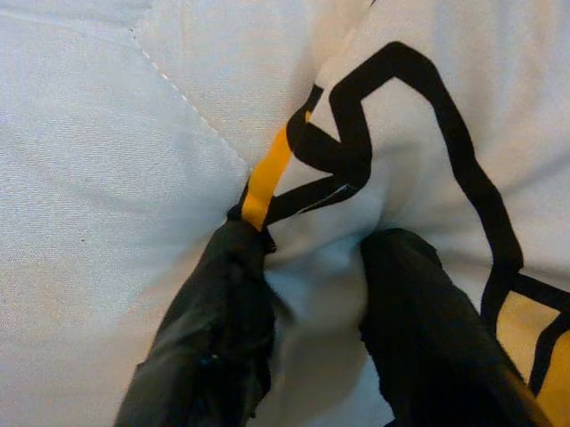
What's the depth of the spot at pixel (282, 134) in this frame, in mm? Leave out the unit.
79
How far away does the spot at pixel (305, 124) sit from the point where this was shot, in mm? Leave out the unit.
76
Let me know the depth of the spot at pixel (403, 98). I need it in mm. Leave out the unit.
72
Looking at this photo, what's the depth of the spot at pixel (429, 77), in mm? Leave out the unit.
72
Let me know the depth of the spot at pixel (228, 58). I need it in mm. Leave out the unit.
75
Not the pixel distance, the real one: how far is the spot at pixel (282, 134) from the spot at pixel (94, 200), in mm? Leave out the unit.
44
